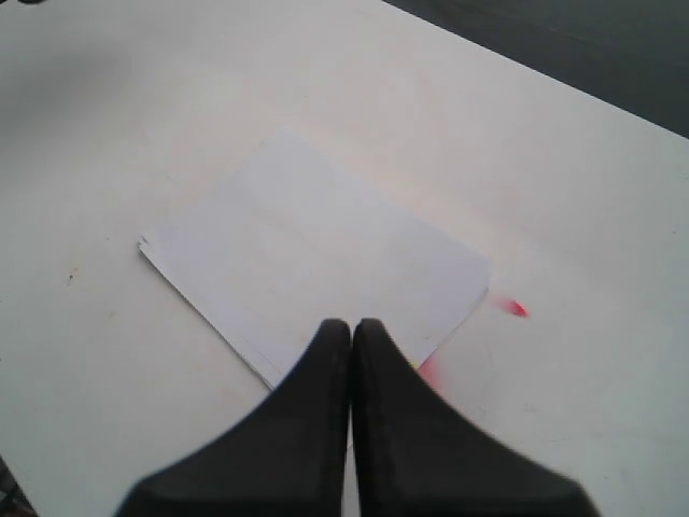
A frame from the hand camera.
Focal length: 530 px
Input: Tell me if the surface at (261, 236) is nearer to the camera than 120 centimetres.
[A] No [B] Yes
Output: [B]
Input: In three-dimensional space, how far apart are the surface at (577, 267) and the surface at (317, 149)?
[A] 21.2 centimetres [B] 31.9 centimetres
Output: [B]
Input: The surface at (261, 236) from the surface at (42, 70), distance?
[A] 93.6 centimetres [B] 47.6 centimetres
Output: [B]
